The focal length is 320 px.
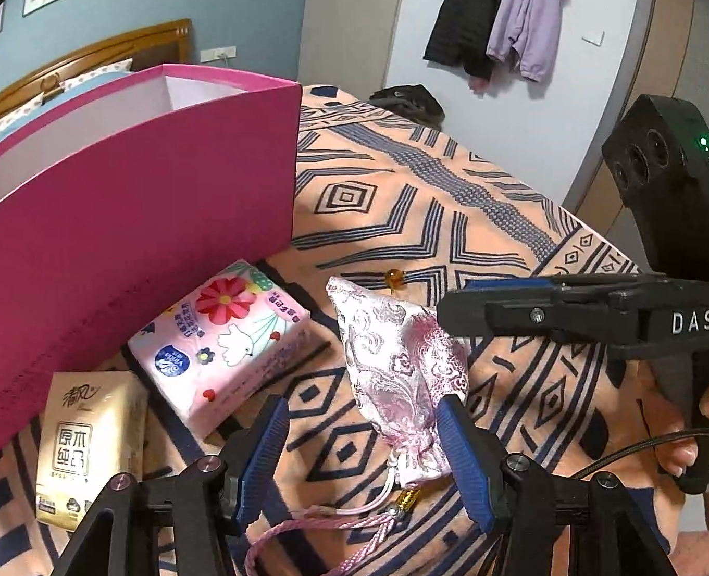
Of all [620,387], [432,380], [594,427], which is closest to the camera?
[432,380]

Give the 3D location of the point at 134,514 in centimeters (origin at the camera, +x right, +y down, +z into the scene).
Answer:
(-5.4, 5.2, 4.9)

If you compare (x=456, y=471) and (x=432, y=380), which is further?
(x=432, y=380)

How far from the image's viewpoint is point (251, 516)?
6.3 cm

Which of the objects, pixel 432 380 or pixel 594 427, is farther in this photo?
pixel 594 427

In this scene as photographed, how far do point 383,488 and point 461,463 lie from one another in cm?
5.2

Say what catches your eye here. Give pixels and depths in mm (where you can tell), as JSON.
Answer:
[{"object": "pink box", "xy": [116, 244], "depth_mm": 112}, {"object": "gold tissue pack", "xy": [85, 442]}, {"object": "brocade pouch", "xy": [403, 369], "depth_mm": 115}]

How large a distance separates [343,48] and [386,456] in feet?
7.198

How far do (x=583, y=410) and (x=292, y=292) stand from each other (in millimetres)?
190

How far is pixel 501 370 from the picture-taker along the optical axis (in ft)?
0.531

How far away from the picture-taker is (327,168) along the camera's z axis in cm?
29.2

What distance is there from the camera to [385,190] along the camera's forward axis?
0.914ft

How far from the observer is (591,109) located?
86.7 centimetres

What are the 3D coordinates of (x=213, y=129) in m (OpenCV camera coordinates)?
(-0.061, -0.071, 0.119)

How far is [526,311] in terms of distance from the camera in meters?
0.099

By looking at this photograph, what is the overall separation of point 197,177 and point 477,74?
4.746 ft

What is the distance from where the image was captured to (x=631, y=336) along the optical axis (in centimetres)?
6.7

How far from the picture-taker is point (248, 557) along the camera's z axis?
8.7 centimetres
